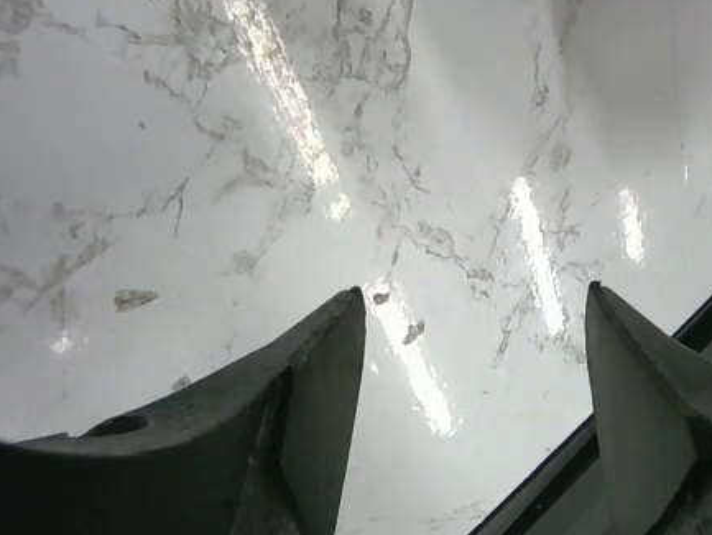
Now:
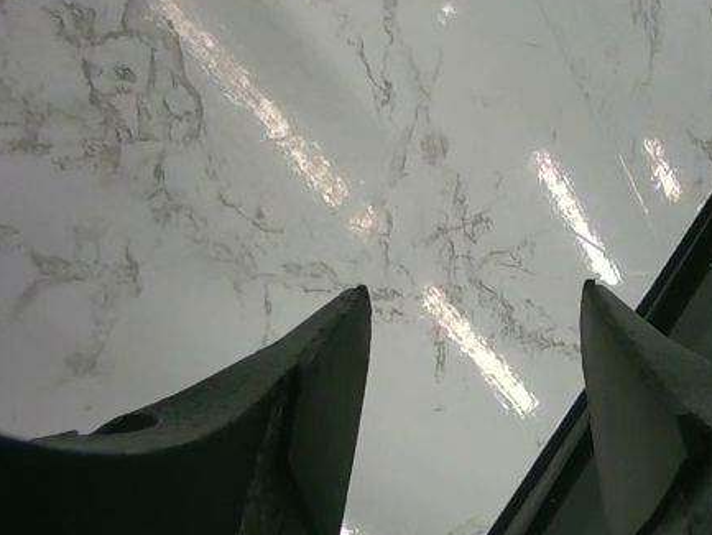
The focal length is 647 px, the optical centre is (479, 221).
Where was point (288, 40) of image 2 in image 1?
[489, 27]
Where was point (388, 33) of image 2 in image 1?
[561, 45]
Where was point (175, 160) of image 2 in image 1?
[374, 104]
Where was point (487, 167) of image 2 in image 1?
[592, 185]
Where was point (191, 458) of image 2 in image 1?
on the gripper
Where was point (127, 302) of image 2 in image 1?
[296, 217]
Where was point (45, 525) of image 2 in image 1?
on the gripper
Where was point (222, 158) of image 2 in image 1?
[408, 114]
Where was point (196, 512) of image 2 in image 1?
on the gripper
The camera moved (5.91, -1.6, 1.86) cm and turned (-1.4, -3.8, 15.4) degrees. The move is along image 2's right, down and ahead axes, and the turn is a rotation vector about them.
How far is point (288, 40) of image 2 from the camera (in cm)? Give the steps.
In image 1: (489, 27)
Lens distortion: small
Without the rotation = (489, 27) rotated by (1.4, 3.8, -15.4) degrees = (477, 8)
Parallax in x = 477 − 288 = 189 px
Pixels from centre = 477 − 479 = -2 px
Depth = (focal length × move right − pixels from centre × move ahead) / parallax = (647 × 5.91 − (-2) × 1.86) / 189 = (3823.77 − (-3.72)) / 189 = 3827.49 / 189 = 20.3 cm
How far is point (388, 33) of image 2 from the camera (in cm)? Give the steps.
In image 1: (561, 45)
Lens distortion: small
Without the rotation = (561, 45) rotated by (1.4, 3.8, -15.4) degrees = (552, 5)
Parallax in x = 552 − 388 = 164 px
Pixels from centre = 552 − 479 = 73 px
Depth = (focal length × move right − pixels from centre × move ahead) / parallax = (647 × 5.91 − 73 × 1.86) / 164 = (3823.77 − 135.78) / 164 = 3687.99 / 164 = 22.5 cm
